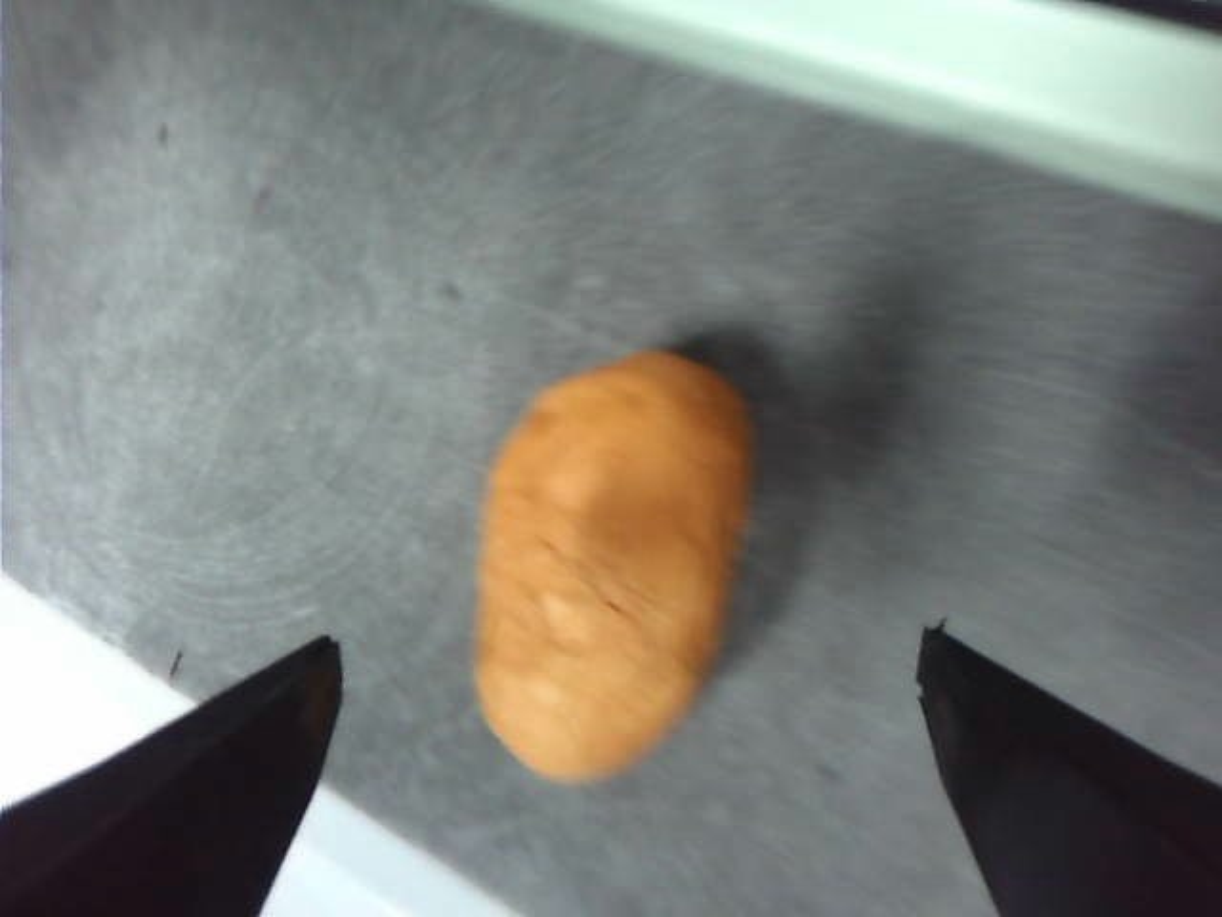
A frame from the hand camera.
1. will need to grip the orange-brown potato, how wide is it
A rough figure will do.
About 5 cm.
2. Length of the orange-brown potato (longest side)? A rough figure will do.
About 9 cm.
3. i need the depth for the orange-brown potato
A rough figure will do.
About 16 cm.
